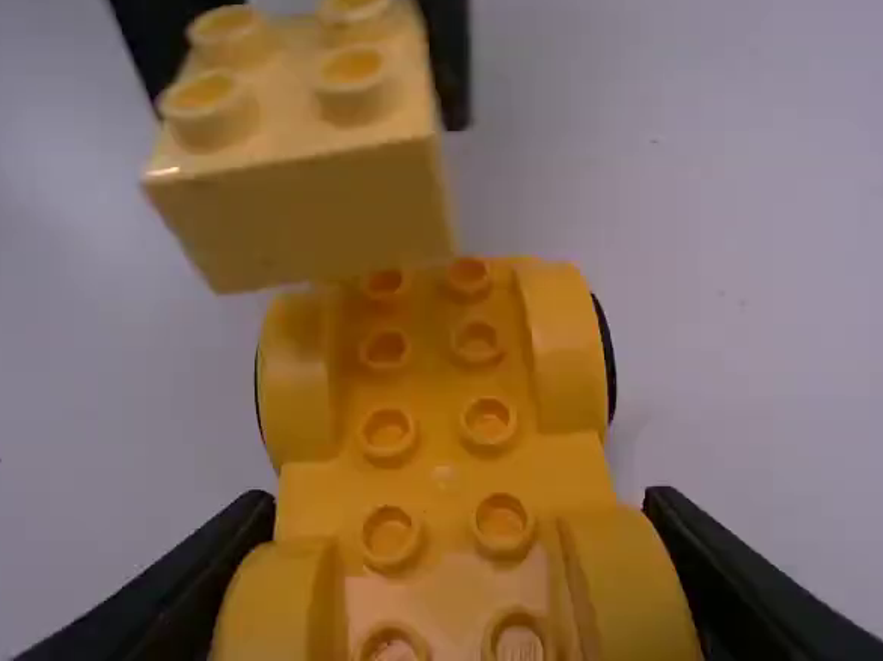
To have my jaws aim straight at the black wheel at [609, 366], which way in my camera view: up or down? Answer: Up
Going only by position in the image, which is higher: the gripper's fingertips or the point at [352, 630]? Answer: The gripper's fingertips
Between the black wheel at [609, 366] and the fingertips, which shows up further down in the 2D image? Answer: The fingertips
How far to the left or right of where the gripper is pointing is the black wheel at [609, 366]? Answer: Right 0.025 m
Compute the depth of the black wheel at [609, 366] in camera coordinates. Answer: About 0.101 m
